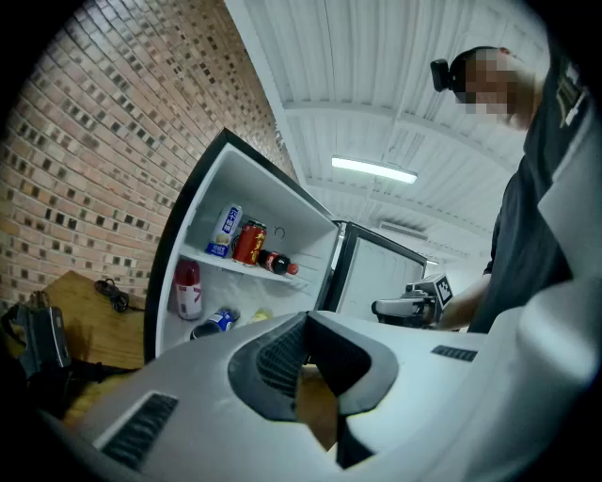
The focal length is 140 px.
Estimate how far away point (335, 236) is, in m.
0.463
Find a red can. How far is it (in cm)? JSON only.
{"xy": [248, 243], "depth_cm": 37.4}
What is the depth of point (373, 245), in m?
0.464
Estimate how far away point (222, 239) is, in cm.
31.6
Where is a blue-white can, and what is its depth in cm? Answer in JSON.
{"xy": [226, 230], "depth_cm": 32.2}
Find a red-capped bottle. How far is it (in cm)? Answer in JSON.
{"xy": [188, 286], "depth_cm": 29.1}
